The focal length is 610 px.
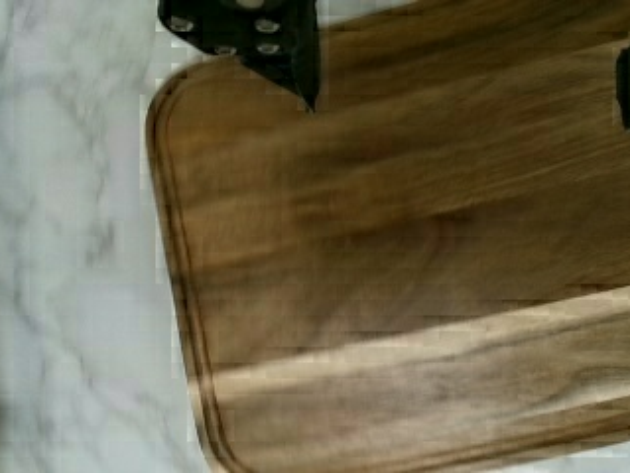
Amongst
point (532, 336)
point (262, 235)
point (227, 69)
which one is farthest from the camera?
point (227, 69)

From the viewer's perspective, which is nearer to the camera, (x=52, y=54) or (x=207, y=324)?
(x=207, y=324)

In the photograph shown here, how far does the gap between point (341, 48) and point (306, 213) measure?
12.4cm

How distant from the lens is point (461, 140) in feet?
1.33

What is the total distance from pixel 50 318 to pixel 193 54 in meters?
0.21

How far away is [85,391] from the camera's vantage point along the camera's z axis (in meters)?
0.41

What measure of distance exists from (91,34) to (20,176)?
4.60 inches

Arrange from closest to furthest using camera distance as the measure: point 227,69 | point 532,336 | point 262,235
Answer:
point 532,336
point 262,235
point 227,69

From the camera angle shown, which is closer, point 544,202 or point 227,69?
point 544,202

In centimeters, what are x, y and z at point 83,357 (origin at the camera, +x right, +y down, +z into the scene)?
(-15.5, 8.1, 41.8)

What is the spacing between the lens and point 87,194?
438 mm

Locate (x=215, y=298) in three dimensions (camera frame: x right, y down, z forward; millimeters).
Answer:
(-65, 41, 402)

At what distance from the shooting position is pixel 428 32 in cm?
42.6

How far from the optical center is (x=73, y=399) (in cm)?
41.4

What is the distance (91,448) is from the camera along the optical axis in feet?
1.33

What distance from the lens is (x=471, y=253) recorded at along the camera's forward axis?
39.0cm

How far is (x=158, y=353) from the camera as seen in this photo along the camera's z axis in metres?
0.41

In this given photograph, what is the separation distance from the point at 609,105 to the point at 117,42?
1.158 feet

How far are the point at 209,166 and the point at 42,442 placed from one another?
0.21m

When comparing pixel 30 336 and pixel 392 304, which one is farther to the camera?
pixel 30 336

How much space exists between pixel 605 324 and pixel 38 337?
37.3 centimetres

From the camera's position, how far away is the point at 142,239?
1.401 ft

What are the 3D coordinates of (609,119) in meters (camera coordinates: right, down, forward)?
(0.197, -0.078, 0.398)
